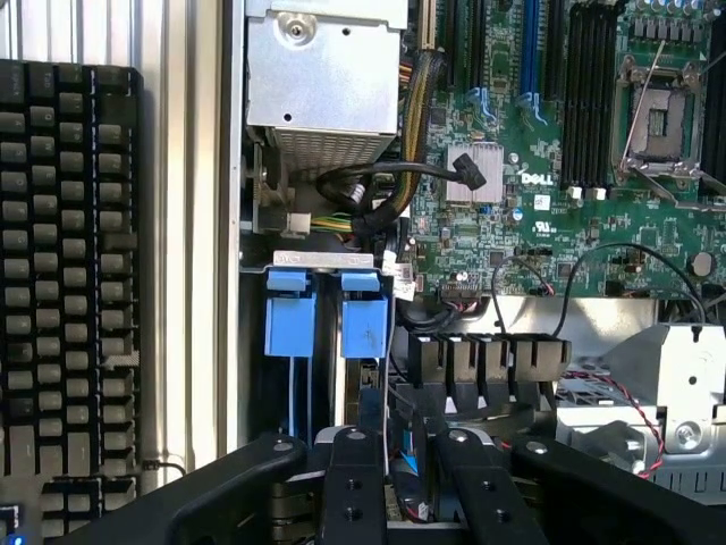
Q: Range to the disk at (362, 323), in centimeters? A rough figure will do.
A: I'd estimate 20 centimeters.
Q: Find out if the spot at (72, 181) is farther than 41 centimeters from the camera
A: No
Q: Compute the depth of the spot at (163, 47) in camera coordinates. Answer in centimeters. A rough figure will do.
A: It's 33 centimeters away.
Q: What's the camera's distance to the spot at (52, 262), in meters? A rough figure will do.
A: The spot at (52, 262) sits about 0.30 meters away.
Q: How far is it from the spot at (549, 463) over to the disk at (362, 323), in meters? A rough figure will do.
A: Close to 0.11 meters.
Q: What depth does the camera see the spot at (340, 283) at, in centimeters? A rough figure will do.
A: Its depth is about 20 centimeters.
